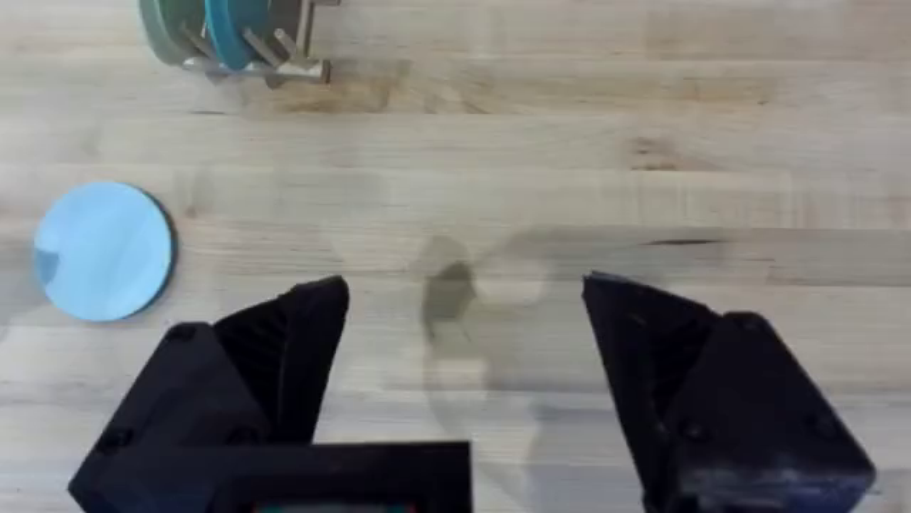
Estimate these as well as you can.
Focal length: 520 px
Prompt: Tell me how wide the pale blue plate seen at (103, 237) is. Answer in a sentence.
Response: The physical width of the pale blue plate seen at (103, 237) comes out to 0.12 m.

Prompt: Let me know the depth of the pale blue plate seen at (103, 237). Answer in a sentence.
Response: The camera's distance to the pale blue plate seen at (103, 237) comes out to 0.43 m.

